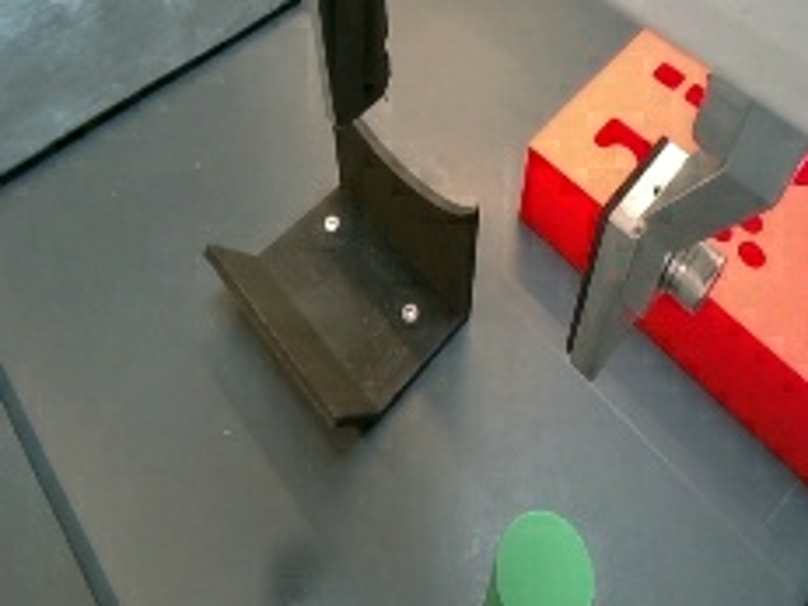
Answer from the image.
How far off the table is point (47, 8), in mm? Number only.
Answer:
52
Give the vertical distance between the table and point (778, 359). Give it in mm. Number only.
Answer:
48
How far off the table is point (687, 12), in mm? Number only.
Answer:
246
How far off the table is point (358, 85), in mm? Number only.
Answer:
172
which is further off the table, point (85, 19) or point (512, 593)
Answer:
point (512, 593)
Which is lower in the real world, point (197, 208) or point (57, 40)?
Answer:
point (197, 208)
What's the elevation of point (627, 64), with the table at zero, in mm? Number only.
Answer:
51
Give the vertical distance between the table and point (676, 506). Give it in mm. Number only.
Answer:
0
